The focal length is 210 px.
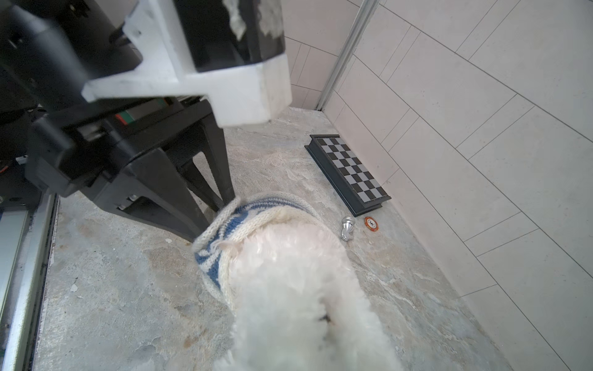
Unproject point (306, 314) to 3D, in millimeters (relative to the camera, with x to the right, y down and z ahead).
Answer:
(8, 40, 77)

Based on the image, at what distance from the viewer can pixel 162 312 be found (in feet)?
0.884

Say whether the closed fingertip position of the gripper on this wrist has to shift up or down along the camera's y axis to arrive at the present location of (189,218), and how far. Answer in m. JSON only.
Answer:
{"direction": "up", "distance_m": 0.040}

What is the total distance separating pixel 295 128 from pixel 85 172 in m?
0.607

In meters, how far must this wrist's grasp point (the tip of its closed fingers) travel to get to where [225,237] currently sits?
0.063

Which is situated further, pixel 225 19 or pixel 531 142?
pixel 531 142

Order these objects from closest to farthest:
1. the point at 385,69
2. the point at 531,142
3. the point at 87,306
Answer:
the point at 87,306
the point at 531,142
the point at 385,69

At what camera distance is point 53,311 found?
0.234 metres

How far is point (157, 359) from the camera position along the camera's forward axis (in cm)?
24.2

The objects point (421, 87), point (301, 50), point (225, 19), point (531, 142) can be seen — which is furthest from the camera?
point (301, 50)

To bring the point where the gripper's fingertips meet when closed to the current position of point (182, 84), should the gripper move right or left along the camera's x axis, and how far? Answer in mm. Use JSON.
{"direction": "left", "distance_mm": 40}

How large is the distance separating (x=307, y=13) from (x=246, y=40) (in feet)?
2.357

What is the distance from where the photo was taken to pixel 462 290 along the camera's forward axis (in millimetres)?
510

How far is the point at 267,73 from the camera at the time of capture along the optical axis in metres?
0.073

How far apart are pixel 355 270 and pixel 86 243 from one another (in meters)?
0.444

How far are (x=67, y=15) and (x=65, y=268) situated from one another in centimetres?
28.6

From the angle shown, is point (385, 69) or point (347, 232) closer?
point (347, 232)

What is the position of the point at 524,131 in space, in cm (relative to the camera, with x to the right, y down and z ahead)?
(46.8, -12.6, 41.0)

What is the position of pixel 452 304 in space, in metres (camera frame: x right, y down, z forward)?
(0.377, 0.221, 0.470)

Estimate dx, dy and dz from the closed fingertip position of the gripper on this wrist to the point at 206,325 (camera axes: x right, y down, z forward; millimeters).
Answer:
(-104, 106, 184)

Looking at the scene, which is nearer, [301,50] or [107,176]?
[107,176]

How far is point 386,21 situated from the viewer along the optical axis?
0.618 metres

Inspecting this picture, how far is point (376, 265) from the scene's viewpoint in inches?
17.85

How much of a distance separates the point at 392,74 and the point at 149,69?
27.80 inches

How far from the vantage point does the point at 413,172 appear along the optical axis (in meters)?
0.588

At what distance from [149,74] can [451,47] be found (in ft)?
2.191

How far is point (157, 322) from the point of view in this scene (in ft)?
0.857
